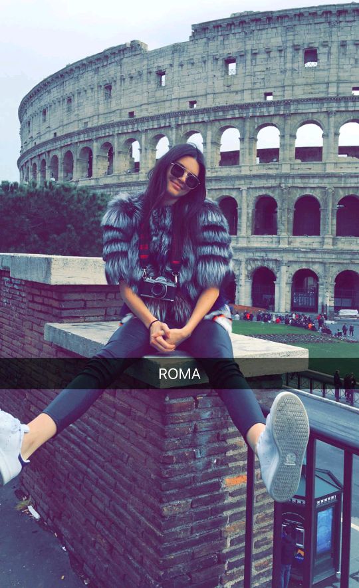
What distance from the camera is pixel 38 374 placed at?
4.55 meters

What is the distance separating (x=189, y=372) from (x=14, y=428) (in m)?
0.98

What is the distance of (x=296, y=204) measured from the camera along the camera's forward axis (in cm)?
3569

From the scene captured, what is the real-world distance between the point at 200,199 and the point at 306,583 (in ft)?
6.89

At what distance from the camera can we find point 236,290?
33.9 metres

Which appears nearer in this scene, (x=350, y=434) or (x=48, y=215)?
(x=350, y=434)

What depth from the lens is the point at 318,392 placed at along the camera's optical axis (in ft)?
52.7

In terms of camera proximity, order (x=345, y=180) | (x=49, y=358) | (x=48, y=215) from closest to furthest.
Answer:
(x=49, y=358), (x=48, y=215), (x=345, y=180)

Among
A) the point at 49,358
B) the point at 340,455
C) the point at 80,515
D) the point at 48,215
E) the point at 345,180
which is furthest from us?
the point at 345,180

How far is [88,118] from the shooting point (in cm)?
4028

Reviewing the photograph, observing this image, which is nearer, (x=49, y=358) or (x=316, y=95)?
(x=49, y=358)

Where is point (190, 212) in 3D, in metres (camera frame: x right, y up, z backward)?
(0.07, 0.50, -2.95)

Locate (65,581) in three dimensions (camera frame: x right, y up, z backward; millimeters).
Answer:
(-784, -1973, -3318)

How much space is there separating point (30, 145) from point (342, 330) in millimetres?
37543

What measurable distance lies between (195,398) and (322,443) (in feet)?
32.6

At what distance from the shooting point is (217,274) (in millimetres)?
2861

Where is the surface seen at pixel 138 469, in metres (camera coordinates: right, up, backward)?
(-0.25, -1.08, -2.98)

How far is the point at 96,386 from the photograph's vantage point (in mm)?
2449

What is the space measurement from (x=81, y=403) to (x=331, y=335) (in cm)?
2287

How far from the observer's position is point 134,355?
106 inches

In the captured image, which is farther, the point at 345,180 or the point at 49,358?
the point at 345,180

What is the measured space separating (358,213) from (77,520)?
35.2 m

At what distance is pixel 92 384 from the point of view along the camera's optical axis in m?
2.44
